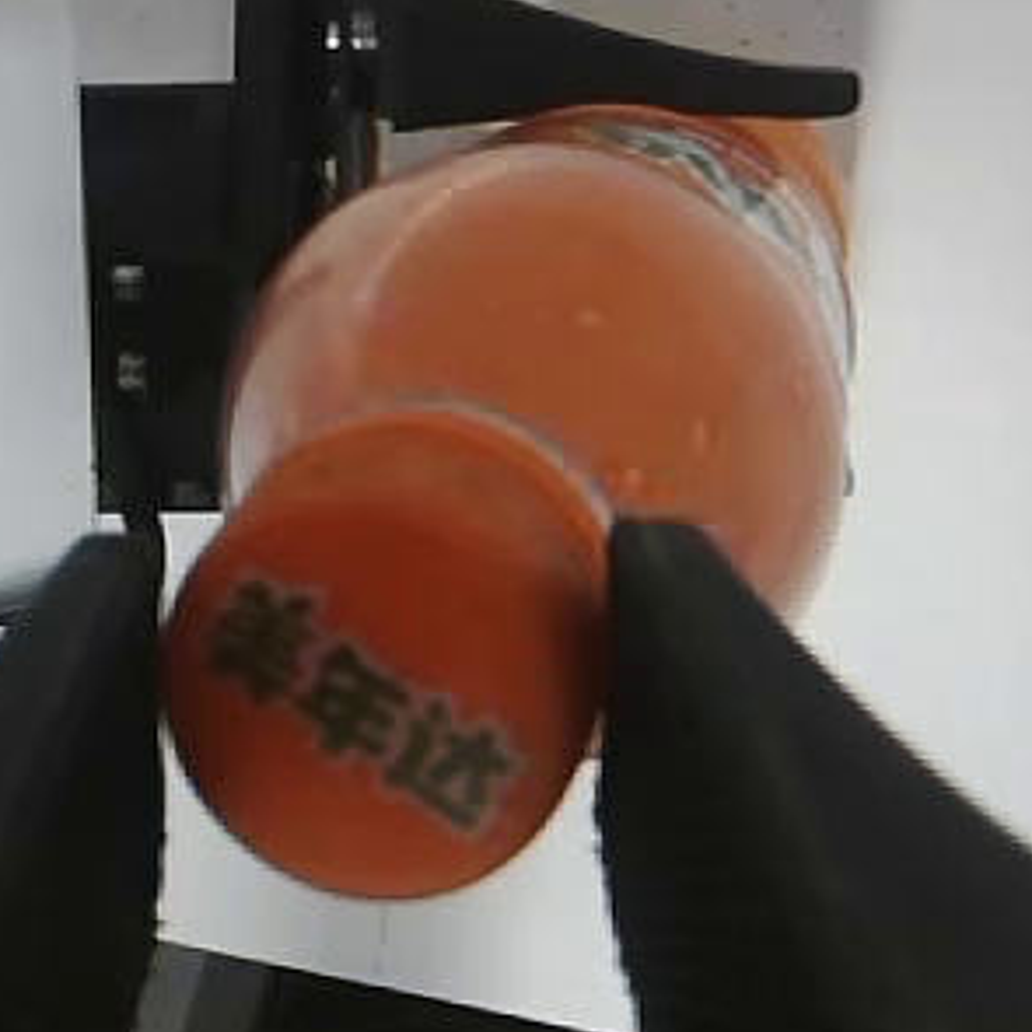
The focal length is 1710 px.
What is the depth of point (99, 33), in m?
0.36
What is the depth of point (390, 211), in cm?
15.2
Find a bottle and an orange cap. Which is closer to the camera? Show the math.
Bottle: pixel (578, 323), depth ≈ 13.5 cm
Orange cap: pixel (383, 652), depth ≈ 10.5 cm
Compare the depths: 10.5 < 13.5
Answer: orange cap
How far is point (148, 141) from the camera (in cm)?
22.6
